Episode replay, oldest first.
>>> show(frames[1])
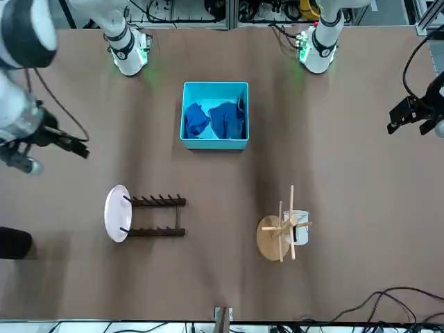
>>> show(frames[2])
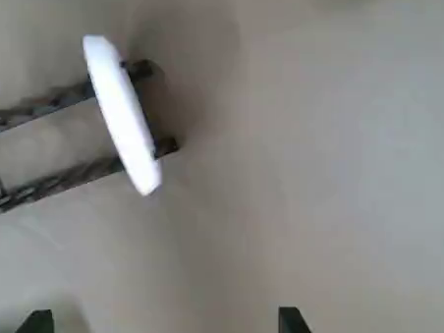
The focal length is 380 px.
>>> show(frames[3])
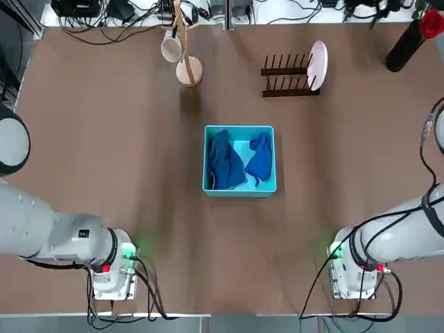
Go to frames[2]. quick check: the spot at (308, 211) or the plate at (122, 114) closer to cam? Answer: The plate at (122, 114) is nearer the lens.
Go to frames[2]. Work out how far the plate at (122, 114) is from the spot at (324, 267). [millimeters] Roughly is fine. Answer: That's roughly 383 mm.
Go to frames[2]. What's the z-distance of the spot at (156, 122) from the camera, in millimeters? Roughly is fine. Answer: About 520 mm.
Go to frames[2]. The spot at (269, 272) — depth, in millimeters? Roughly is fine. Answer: Depth: 563 mm.
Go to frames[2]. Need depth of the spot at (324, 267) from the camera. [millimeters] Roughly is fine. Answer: It's roughly 566 mm from the lens.
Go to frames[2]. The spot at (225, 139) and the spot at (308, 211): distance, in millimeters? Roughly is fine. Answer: approx 158 mm
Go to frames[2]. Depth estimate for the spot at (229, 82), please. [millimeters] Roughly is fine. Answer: The camera is 517 mm from the spot at (229, 82).
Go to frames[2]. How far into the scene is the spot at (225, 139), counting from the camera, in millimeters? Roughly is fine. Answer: I'd estimate 529 mm.
